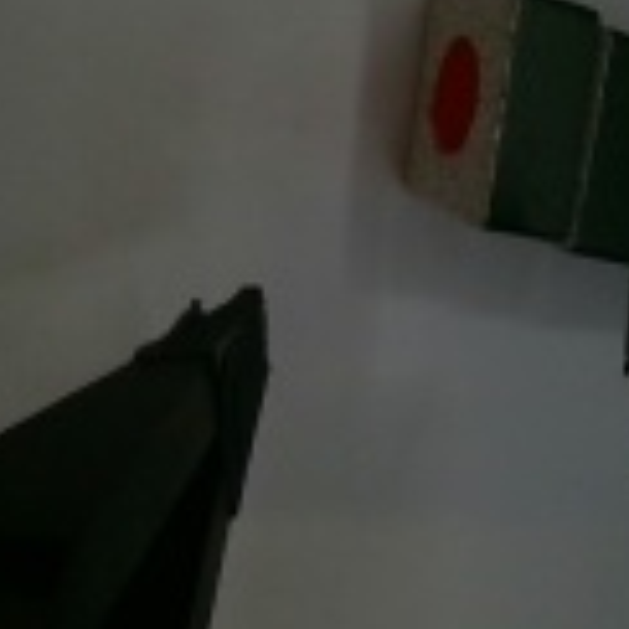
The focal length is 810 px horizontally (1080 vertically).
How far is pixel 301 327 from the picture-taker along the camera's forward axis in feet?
0.615

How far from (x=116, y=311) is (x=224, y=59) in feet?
0.149

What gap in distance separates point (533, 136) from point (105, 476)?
0.099 metres

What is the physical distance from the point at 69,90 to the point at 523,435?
13.2 centimetres

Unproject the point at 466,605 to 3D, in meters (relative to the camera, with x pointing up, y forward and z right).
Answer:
(-0.059, 0.220, 0.041)

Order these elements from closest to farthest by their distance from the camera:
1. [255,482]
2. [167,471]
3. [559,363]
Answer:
1. [167,471]
2. [255,482]
3. [559,363]

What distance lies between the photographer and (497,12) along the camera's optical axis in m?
0.153

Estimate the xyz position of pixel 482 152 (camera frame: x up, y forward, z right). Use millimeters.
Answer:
(24, 156, 33)

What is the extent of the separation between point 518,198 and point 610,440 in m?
0.096

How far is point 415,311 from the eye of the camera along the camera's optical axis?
0.197 meters

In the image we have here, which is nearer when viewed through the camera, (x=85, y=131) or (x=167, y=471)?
(x=167, y=471)

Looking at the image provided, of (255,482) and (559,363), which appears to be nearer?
(255,482)

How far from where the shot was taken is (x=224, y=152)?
0.567ft

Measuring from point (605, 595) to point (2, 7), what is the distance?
0.652 feet

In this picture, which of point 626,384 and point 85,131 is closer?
point 85,131

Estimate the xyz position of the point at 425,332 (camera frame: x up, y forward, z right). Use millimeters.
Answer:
(-3, 199, 28)

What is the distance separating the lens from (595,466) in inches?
8.94

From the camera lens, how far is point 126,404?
104mm

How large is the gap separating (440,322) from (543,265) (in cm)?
3.2

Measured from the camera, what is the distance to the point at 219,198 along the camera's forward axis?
17.5 cm

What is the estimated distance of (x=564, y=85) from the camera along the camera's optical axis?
0.153m

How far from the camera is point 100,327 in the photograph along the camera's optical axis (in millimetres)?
172

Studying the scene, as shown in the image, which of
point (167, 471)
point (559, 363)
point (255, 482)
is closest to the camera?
point (167, 471)
